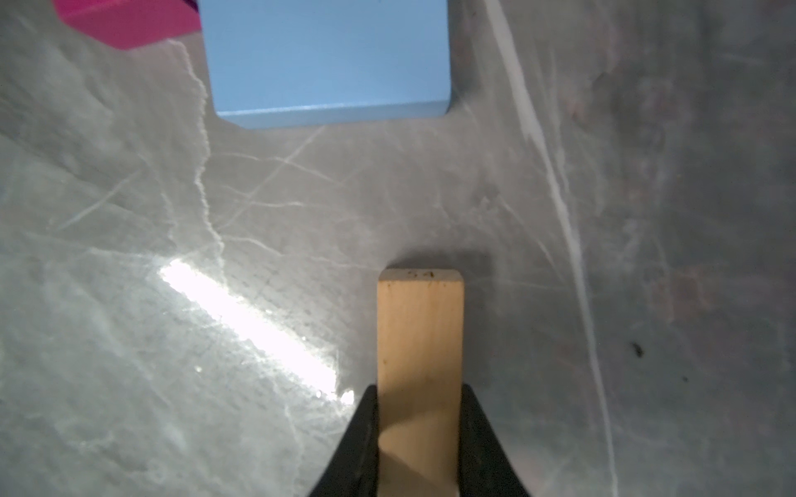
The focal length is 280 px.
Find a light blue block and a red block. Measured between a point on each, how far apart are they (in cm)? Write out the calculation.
Light blue block: pixel (308, 63), depth ≈ 6.9 cm
Red block: pixel (125, 23), depth ≈ 7.2 cm
Gap across the image ≈ 5.0 cm
Depth gap = 7.2 - 6.9 = 0.3 cm
Distance = √(gap across the image² + depth gap²) = √(5.0² + 0.3²) = 5.0 cm
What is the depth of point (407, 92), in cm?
7.1
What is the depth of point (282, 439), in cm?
10.0
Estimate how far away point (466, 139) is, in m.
0.09
